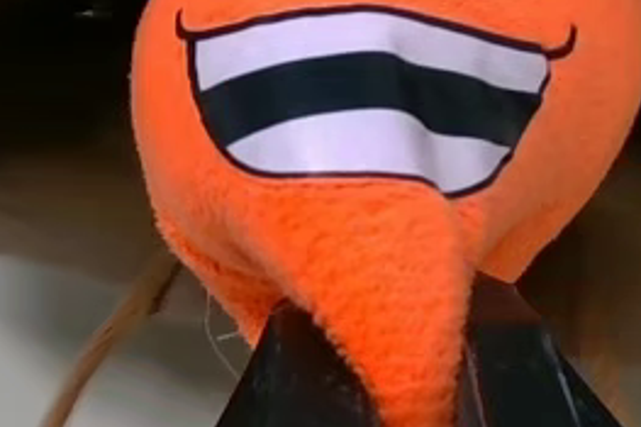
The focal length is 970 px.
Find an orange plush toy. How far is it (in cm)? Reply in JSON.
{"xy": [391, 57], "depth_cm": 9.1}
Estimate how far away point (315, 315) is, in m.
0.078
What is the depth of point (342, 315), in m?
0.076
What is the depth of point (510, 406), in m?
0.069
